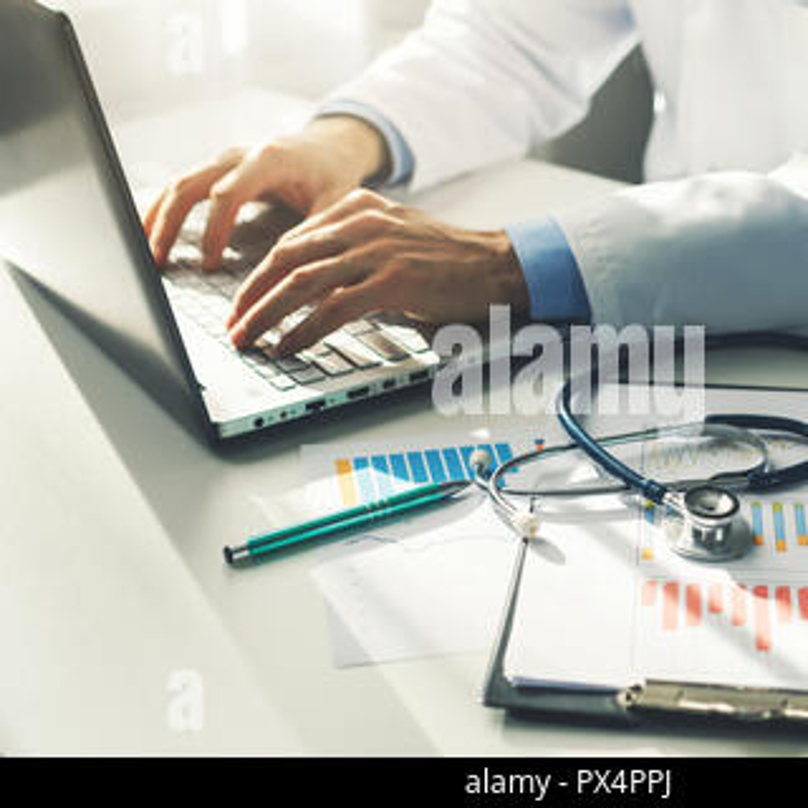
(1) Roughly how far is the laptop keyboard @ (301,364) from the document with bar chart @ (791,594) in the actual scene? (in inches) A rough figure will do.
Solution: 12 inches.
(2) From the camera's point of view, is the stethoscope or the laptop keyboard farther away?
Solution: The laptop keyboard.
